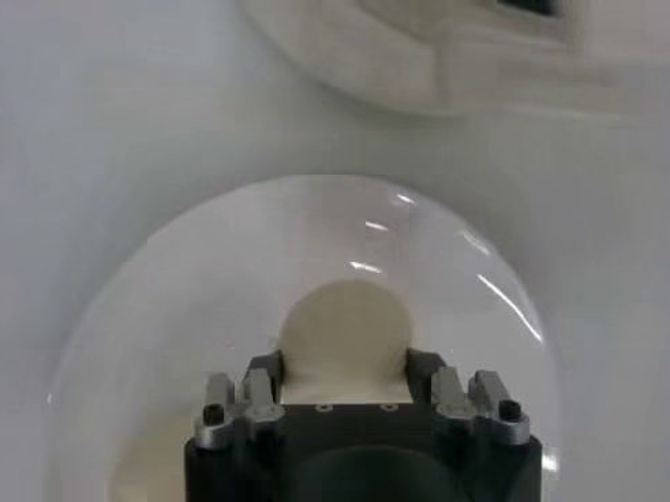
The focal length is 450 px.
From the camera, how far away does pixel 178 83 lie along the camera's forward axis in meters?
0.27

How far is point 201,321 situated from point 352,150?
144 millimetres

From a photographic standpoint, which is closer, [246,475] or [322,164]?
[246,475]

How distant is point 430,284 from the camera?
0.967 feet

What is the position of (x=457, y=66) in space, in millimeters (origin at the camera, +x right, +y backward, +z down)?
(83, -308, -125)

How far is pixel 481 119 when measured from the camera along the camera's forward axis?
12.45 inches

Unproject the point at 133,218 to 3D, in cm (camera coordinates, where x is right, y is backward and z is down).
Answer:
(-12.0, -26.5, -1.9)

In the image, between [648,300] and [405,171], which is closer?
[405,171]

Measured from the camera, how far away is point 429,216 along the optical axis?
286 mm

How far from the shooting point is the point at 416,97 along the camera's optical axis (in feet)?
0.99

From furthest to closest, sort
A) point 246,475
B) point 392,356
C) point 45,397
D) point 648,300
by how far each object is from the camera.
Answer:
1. point 648,300
2. point 45,397
3. point 392,356
4. point 246,475

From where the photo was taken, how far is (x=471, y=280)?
11.65 inches

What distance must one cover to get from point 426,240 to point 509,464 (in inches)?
6.56

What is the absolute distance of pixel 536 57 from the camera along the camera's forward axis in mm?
325

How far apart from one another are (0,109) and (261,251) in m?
0.17

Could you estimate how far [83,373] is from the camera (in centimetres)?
24.1

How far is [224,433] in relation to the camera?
0.466 ft

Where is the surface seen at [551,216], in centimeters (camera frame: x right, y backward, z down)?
(15.7, -32.7, -2.5)

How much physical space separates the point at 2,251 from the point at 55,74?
10.6cm

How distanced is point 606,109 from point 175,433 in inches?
14.69

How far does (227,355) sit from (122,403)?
0.210 ft

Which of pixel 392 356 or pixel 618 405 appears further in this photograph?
pixel 618 405

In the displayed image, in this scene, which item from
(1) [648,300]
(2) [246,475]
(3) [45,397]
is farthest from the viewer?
(1) [648,300]
